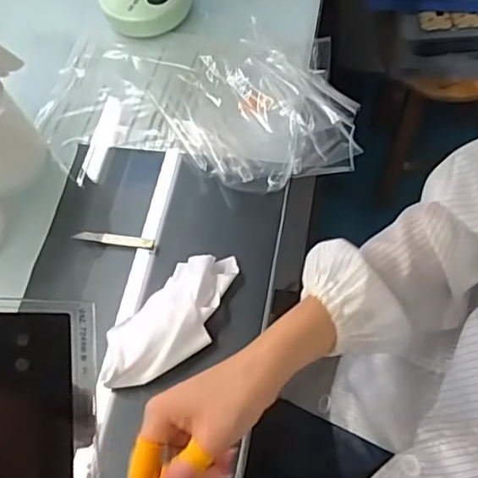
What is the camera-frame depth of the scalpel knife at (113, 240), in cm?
56.5
